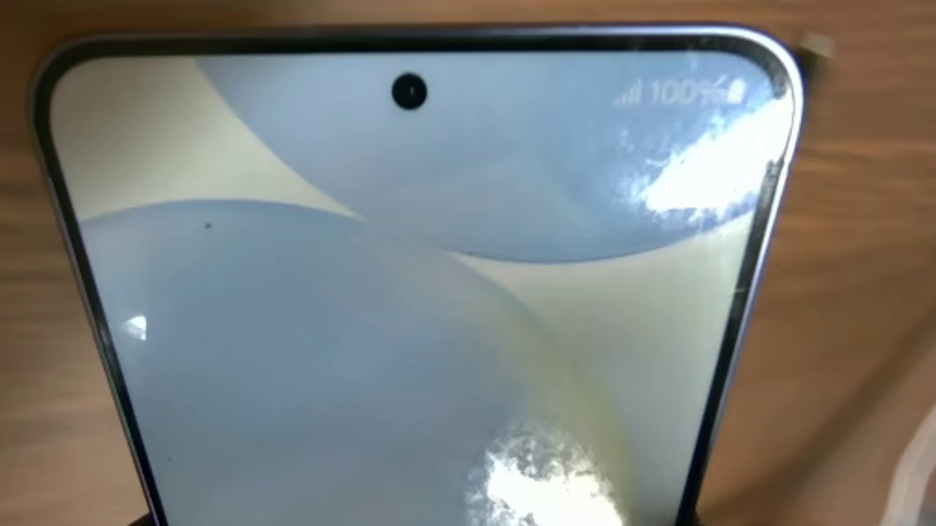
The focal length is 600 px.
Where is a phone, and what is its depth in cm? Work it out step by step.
Location: (417, 228)
Endpoints: (98, 346), (738, 346)
Apparent size = 738 - 98 = 640 px
Physical size ≈ 8.1 cm
Distance from the camera = focal length · physical size / apparent size = 600 · 8.1 / 640 = 7.6 cm
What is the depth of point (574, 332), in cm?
7.5
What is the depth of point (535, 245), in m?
0.071
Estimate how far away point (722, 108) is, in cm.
6.5
